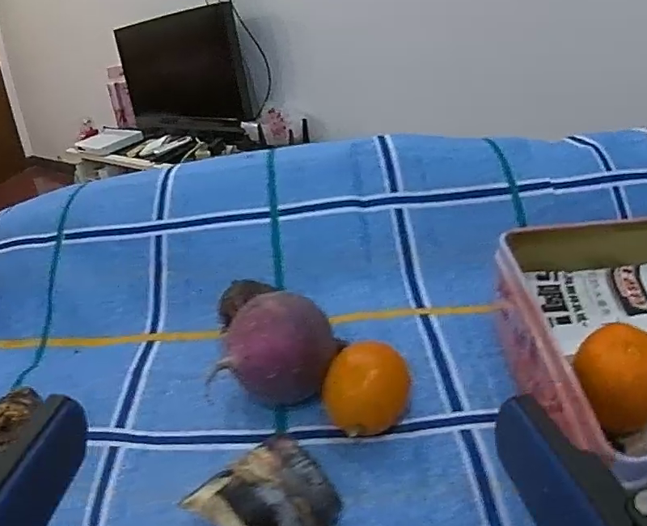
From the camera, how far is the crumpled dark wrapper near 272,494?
14.4 centimetres
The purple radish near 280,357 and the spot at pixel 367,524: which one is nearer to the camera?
The spot at pixel 367,524
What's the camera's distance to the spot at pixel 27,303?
29.9 centimetres
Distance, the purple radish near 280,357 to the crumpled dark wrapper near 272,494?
6.9 centimetres
